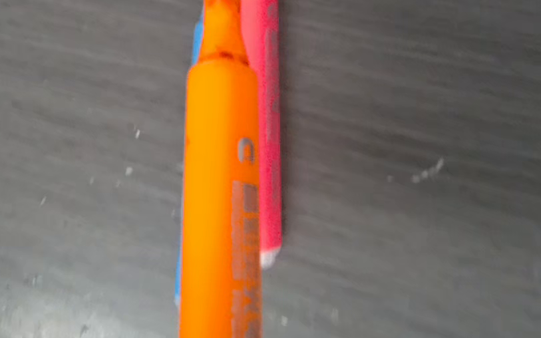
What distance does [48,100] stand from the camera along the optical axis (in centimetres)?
17.7

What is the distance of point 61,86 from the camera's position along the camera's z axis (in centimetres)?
17.6

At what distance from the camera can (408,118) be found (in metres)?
0.159

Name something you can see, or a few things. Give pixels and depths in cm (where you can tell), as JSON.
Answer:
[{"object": "uncapped orange pen", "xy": [220, 197], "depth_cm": 8.3}, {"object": "pink-red pen", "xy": [262, 74]}]

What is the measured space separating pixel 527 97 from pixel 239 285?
123mm

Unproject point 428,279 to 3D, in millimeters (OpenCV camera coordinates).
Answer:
(52, 34, 163)

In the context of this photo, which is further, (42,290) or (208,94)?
(42,290)

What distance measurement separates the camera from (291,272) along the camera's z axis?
0.169 metres

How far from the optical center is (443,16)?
155mm

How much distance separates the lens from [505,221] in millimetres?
159

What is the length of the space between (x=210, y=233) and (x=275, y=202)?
8.1 centimetres

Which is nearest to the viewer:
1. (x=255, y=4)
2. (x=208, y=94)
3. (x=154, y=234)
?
(x=208, y=94)

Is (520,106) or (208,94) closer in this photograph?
(208,94)

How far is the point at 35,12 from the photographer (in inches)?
6.89

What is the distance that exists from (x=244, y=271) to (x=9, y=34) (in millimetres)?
160

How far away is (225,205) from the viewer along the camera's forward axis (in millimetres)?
83

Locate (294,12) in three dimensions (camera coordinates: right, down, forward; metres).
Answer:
(0.008, -0.054, 0.161)

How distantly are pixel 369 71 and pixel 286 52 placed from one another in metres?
0.030
